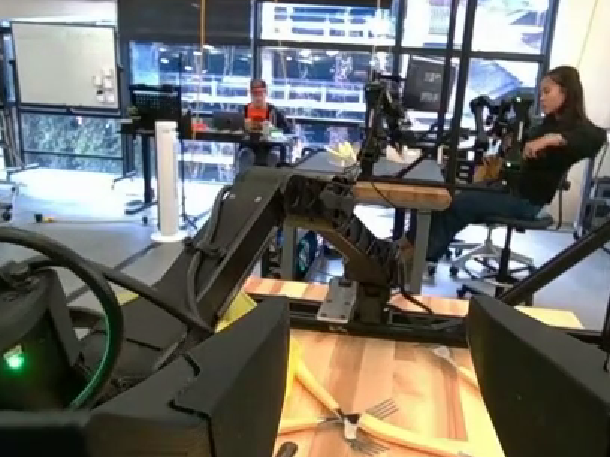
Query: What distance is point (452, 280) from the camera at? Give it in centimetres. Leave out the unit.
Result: 297.5
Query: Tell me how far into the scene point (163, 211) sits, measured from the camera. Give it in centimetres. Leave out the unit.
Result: 370.6
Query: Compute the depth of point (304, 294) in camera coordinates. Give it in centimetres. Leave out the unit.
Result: 87.0
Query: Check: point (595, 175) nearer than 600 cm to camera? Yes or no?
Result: yes
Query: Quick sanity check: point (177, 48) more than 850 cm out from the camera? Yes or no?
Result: no
